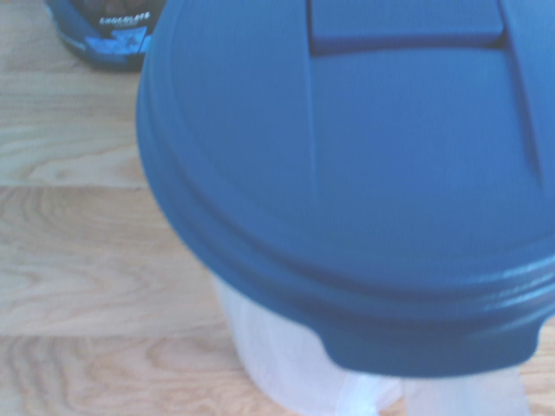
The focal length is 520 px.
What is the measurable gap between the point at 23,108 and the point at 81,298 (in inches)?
6.07

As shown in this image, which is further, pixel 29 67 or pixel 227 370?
pixel 29 67

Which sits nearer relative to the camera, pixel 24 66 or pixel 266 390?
pixel 266 390

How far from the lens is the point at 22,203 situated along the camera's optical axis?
0.338 meters

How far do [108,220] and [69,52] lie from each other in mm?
151

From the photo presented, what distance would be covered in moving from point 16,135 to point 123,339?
16.8 centimetres

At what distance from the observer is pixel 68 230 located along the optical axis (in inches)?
12.92

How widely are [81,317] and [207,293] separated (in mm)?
72

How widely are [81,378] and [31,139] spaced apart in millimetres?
169

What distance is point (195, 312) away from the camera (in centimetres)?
30.3

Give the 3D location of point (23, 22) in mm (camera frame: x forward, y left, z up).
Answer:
(415, 200, 142)

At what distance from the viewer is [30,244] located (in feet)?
1.062

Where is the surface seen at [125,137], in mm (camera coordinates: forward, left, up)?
(363, 105, 45)

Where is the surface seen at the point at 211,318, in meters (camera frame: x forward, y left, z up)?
(0.301, 0.039, -0.066)

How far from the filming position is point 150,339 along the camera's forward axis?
0.296 metres

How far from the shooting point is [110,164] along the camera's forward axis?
0.352m

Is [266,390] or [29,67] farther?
[29,67]

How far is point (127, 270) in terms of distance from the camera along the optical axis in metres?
0.316

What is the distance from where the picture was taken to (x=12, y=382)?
0.934 feet

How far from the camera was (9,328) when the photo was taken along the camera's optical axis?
299mm

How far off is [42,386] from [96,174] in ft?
0.438
